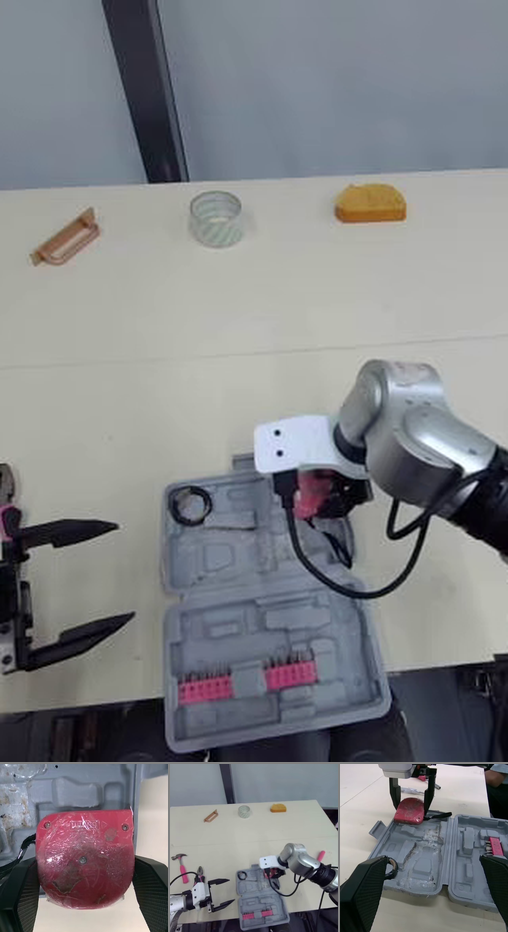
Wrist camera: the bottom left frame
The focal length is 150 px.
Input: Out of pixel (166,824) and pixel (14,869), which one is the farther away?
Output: Pixel (166,824) is deeper.
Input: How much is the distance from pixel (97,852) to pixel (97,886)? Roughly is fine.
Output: It's about 0.02 meters.
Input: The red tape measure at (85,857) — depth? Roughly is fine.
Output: About 0.09 meters.
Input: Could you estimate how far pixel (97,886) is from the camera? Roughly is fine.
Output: Its depth is about 0.09 meters.
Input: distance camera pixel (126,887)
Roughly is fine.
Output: Around 0.09 meters.
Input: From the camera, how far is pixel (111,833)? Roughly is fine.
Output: About 0.09 meters.
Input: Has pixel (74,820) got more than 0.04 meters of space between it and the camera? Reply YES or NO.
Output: YES.
